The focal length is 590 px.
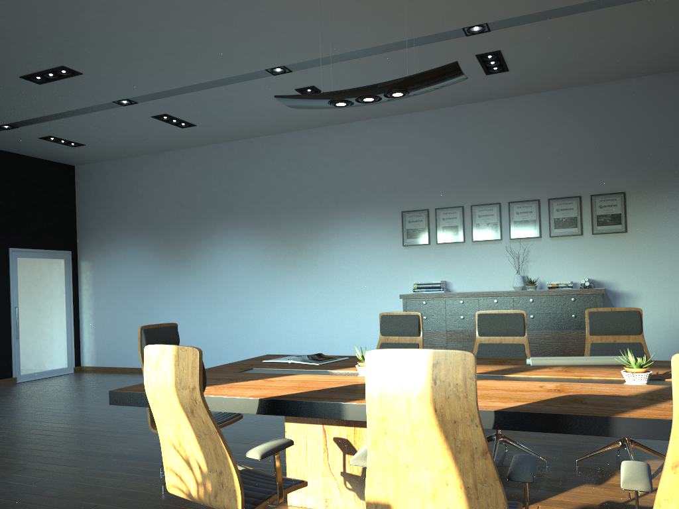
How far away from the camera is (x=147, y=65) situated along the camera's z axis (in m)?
6.09

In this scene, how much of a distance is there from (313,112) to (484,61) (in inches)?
96.7

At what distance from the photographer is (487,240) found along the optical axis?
301 inches

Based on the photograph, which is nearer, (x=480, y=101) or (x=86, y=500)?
(x=86, y=500)

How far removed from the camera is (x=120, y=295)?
1019cm

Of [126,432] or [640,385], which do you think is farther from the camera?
[126,432]

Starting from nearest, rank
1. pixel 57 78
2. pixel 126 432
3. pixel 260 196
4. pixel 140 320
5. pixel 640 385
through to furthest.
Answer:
pixel 640 385
pixel 126 432
pixel 57 78
pixel 260 196
pixel 140 320

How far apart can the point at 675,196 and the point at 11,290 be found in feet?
31.3

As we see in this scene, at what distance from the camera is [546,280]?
24.2ft

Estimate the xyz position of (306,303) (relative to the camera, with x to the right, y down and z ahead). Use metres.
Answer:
(-0.49, 0.33, 8.73)

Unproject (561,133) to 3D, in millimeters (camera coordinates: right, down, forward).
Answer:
(2760, -1839, 7289)

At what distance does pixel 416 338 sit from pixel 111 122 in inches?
219

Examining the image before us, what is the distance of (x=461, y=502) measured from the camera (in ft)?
6.92

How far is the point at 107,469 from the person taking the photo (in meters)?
4.55

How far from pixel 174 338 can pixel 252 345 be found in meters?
4.64

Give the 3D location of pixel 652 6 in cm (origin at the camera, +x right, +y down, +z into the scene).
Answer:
(274, -241, 514)

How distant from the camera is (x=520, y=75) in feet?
22.1

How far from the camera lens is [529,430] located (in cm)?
245

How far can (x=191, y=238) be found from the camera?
9573 mm

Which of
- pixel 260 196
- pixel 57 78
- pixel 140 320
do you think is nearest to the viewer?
pixel 57 78

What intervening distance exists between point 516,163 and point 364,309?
2.84 m

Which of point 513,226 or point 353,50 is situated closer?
point 353,50

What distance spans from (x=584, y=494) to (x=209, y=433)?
2489mm
